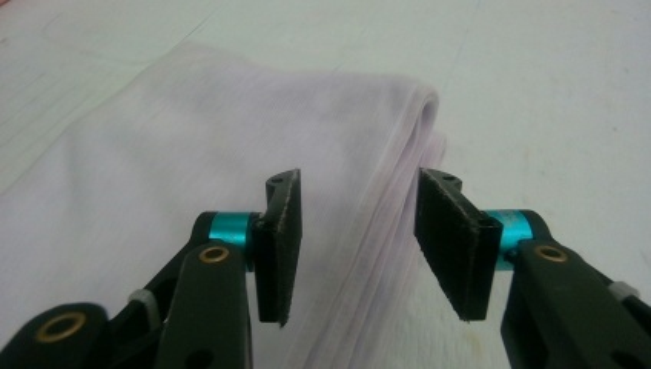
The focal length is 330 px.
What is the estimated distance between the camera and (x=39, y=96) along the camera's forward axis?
0.246 metres

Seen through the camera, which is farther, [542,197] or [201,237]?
[542,197]

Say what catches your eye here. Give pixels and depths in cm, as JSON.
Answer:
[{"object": "towel", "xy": [192, 154], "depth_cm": 20.1}]

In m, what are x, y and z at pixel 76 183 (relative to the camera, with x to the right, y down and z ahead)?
(-0.148, 0.000, 0.197)

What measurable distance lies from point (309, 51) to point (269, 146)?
0.091 metres

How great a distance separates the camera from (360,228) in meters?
0.162

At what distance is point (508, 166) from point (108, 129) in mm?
246

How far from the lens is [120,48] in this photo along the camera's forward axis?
0.885ft

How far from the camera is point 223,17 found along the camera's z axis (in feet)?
0.922

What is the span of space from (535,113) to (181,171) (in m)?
0.210

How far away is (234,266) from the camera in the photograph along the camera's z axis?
0.063 m

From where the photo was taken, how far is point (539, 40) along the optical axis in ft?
0.752

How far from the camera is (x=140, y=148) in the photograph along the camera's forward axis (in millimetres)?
207

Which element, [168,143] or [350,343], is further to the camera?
[168,143]

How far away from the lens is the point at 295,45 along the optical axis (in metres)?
0.250

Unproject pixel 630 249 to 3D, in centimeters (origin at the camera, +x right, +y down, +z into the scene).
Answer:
(13.7, 2.9, 14.8)

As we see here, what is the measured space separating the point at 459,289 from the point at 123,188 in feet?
0.619

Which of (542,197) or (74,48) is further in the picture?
(74,48)
